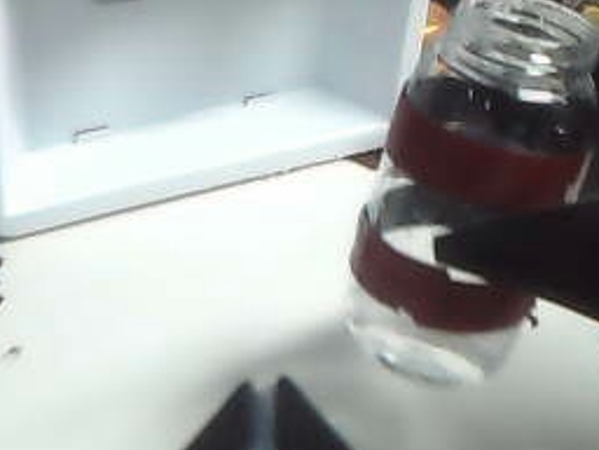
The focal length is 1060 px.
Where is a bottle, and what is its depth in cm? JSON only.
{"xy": [492, 123], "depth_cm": 31.8}
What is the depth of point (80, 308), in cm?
51.0
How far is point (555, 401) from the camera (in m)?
0.474
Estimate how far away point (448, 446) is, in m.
0.452
